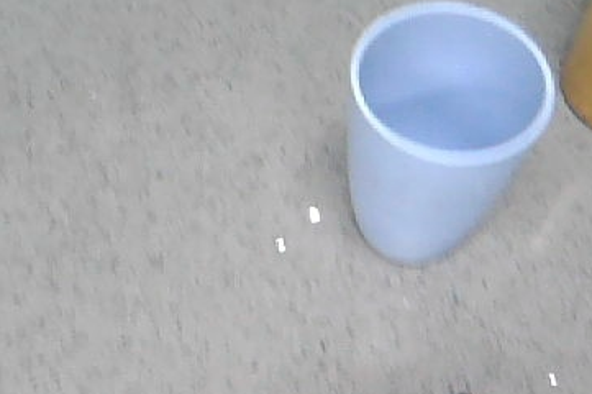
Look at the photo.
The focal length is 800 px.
(1) To set a cup down as far from the blue cup as possible, which side of the image should it go on, right or left?
Solution: left
(2) To move the blue cup closer to the middle of the picture, which way would it have to go, right or left?
Solution: left
